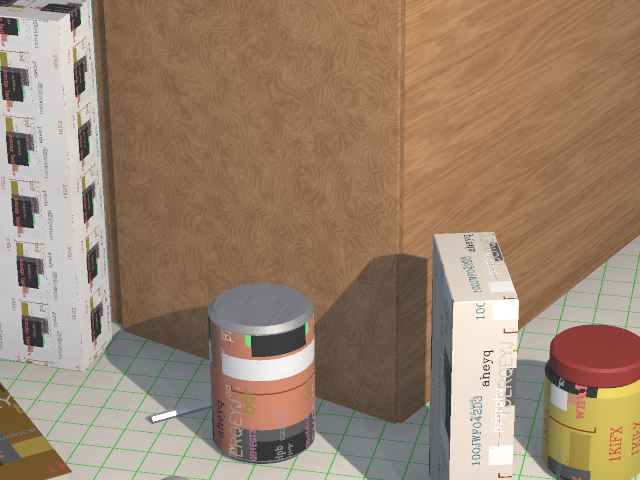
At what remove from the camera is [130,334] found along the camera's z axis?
1.54 meters

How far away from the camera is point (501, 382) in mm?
1209

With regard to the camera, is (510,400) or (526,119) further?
(526,119)

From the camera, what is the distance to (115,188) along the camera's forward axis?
1.49 meters

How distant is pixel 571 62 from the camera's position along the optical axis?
1.50 metres

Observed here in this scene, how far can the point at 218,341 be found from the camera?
4.373 feet

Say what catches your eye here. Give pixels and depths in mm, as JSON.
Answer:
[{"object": "can", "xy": [262, 372], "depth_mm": 1328}, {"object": "box", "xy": [472, 359], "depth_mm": 1200}]

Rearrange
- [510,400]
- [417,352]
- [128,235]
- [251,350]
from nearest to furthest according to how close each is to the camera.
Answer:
[510,400] < [251,350] < [417,352] < [128,235]

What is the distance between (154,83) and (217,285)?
16.1cm

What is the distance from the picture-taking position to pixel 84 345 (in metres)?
1.48

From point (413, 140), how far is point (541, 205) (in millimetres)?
226

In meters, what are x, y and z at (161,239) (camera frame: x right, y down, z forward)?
(-0.122, 0.000, 1.483)

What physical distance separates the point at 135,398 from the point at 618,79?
1.566ft

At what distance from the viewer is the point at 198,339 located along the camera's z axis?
150.0 cm

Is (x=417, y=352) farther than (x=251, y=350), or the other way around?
(x=417, y=352)

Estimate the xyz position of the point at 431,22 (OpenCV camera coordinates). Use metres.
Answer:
(0.076, -0.147, 1.308)

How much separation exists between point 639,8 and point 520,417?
37.8 cm

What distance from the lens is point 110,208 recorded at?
4.954 feet
